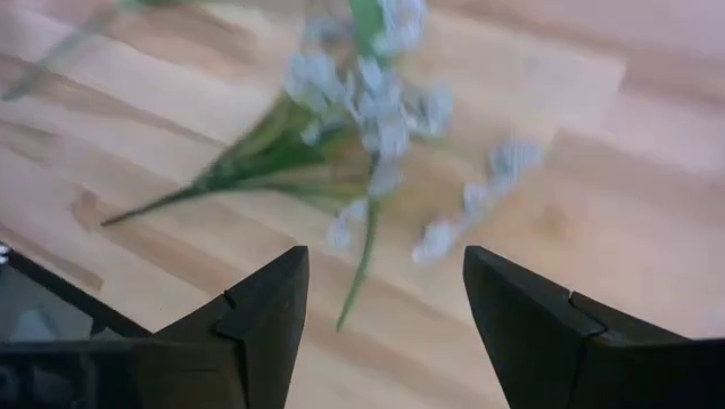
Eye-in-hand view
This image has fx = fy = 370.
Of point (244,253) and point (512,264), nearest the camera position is point (512,264).
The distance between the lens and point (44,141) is 342 millimetres.
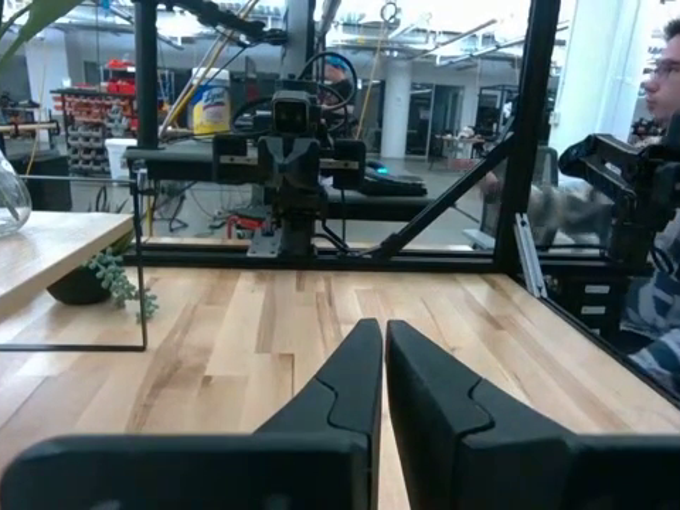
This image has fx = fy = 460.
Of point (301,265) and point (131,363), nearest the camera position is point (131,363).
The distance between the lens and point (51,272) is 292 millimetres.
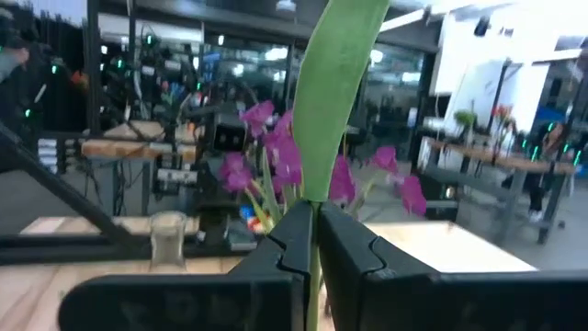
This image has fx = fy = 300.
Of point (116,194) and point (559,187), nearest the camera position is point (116,194).
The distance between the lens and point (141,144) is 1474 millimetres.
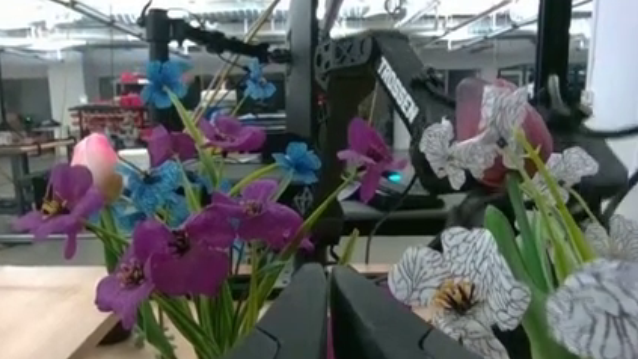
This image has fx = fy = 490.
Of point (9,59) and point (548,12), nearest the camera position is point (548,12).
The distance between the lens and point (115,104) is 4400 millimetres.
